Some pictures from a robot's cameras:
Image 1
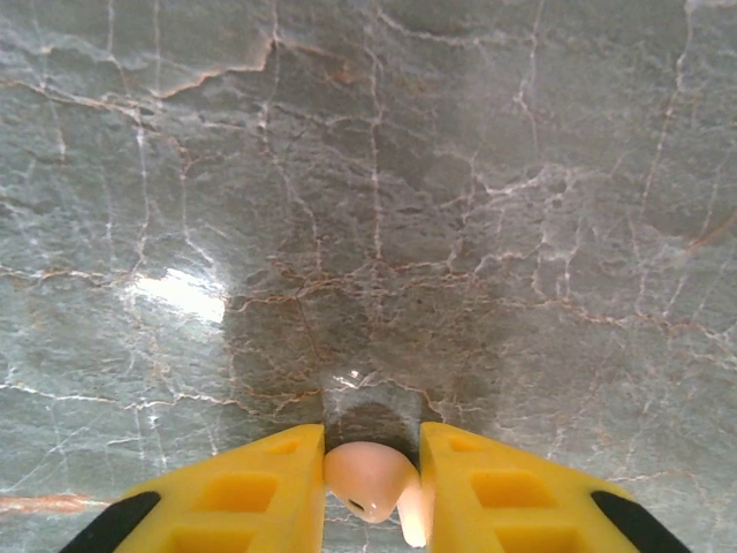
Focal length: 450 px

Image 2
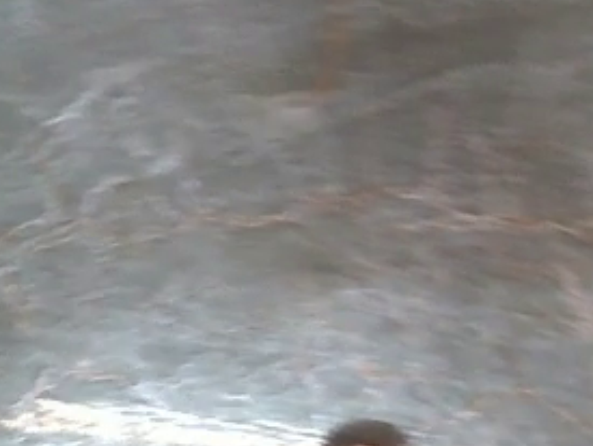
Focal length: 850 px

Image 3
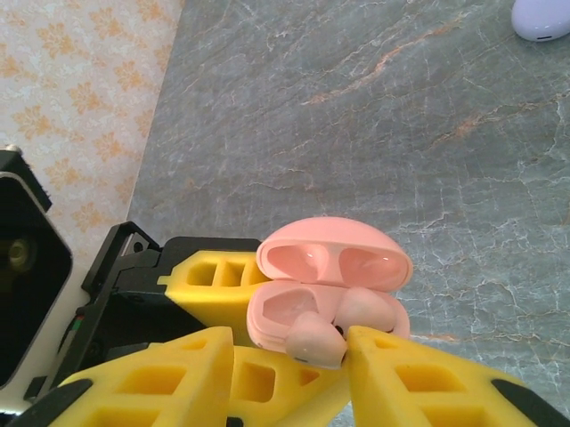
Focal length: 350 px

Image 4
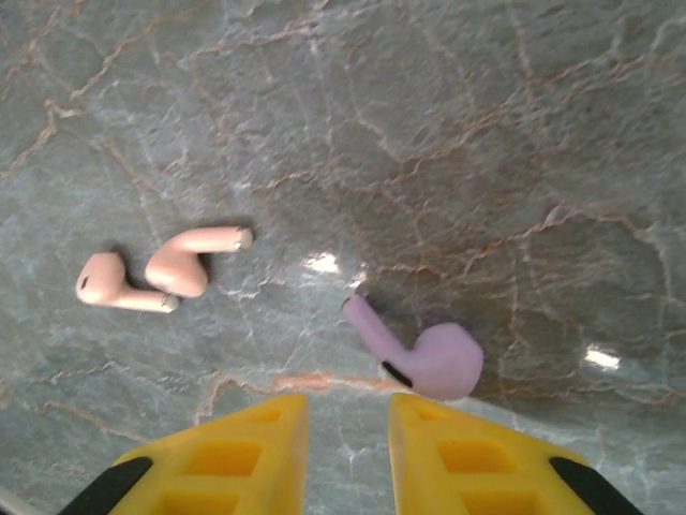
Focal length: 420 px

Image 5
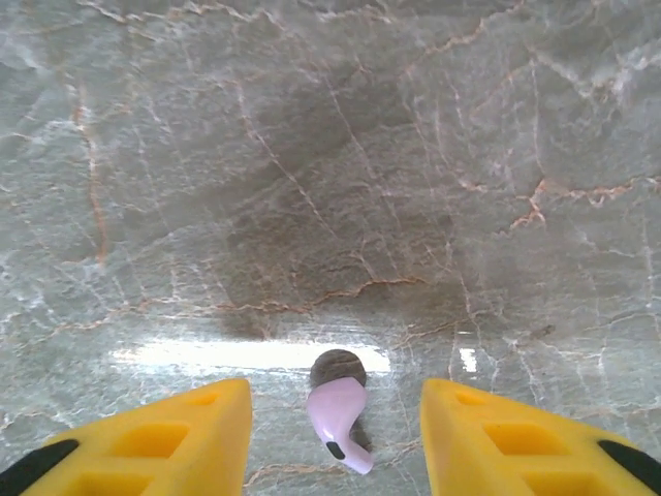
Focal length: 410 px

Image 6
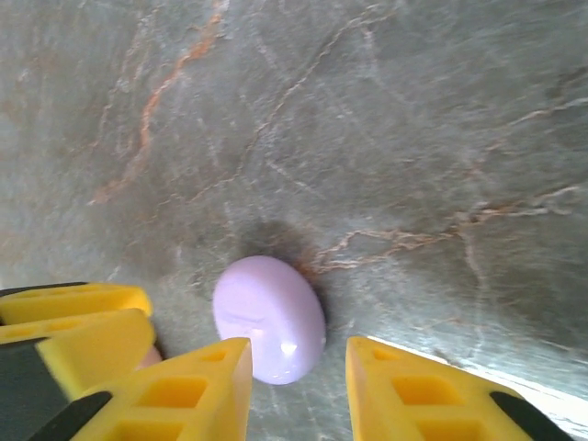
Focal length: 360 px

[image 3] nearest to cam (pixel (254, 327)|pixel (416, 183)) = pixel (254, 327)
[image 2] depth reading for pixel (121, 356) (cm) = 13.7
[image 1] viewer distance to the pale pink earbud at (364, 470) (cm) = 8.7
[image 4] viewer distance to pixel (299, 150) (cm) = 9.3
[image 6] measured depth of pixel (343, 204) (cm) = 11.8
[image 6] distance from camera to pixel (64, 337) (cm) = 11.7
